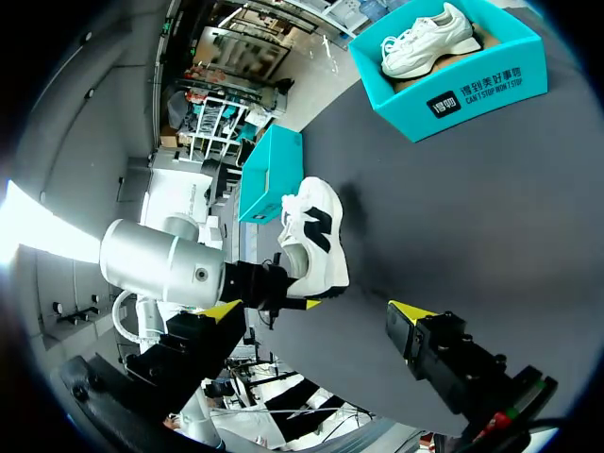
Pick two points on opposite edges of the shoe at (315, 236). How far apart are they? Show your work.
Actual size ~ 12.4 cm
Endpoints: (278, 240), (338, 235)
Apparent size = sqrt((338 - 278)**2 + (240 - 235)**2) = 60 px
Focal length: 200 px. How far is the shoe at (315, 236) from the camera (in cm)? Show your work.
Depth = focal length * actual size / apparent size = 200 * 12.4 / 60 = 41.3 cm
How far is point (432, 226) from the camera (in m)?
0.325
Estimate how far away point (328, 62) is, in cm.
200.6
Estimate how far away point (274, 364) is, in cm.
177.4
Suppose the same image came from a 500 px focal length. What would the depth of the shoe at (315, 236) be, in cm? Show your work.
Depth = focal length * actual size / apparent size = 500 * 12.4 / 60 = 103.3 cm
